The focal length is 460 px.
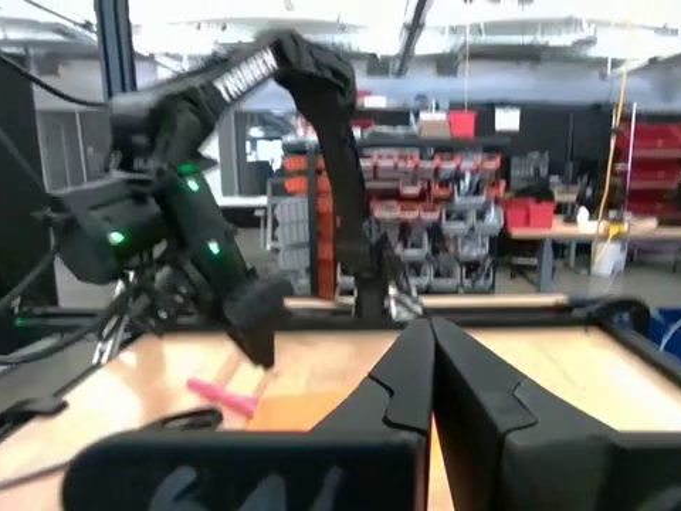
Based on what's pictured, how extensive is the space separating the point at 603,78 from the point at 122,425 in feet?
16.583

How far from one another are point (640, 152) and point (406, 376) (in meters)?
4.185

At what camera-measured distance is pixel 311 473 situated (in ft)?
0.118

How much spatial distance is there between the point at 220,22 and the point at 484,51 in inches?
100.42

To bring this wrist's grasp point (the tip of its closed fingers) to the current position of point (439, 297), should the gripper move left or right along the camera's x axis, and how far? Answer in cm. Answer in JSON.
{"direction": "right", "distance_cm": 16.4}

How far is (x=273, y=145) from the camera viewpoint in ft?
14.069

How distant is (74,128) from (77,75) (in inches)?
20.98

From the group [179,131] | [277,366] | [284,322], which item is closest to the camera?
[179,131]

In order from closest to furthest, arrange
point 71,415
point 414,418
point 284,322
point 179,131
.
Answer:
1. point 414,418
2. point 179,131
3. point 71,415
4. point 284,322

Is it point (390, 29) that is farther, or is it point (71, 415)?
point (390, 29)

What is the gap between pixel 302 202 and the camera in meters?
2.751

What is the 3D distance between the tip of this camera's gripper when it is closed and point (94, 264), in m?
0.332

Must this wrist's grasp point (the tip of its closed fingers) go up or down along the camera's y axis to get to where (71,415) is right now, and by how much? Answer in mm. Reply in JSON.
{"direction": "down", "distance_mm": 150}

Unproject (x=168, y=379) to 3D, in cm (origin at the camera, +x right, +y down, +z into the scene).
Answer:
(-21.1, 15.3, 58.7)

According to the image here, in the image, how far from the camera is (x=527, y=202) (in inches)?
90.15

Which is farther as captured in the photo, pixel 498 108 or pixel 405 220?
pixel 498 108

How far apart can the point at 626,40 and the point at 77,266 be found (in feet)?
16.969

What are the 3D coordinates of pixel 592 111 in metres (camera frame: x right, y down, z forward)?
(2.325, -1.331, 4.032)

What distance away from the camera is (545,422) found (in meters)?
0.058

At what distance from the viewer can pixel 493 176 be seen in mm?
2178

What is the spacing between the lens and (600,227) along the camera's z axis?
7.047ft

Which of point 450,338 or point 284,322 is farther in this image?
point 284,322

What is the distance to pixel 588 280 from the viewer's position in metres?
3.482

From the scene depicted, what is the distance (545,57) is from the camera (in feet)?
14.183

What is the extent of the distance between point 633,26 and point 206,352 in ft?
16.419

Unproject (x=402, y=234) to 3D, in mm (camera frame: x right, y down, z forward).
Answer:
(316, -103, 2312)

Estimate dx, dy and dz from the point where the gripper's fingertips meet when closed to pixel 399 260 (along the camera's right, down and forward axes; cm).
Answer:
(7.4, -1.1, 62.2)
